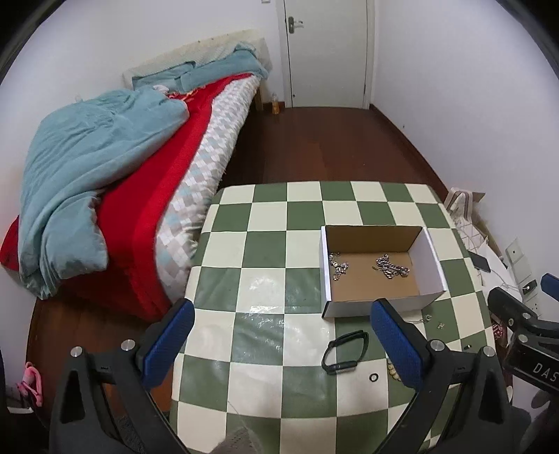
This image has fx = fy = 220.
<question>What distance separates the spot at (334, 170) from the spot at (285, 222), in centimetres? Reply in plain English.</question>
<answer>It comes to 95.7 centimeters.</answer>
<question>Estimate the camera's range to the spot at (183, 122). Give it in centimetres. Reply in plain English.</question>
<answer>Depth: 69.0 centimeters.</answer>
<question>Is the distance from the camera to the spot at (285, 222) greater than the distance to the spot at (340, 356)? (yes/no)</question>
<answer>Yes</answer>
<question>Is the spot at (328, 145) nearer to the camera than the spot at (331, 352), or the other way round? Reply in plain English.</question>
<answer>Closer: the spot at (331, 352)</answer>
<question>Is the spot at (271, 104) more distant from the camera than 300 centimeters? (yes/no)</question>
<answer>No</answer>
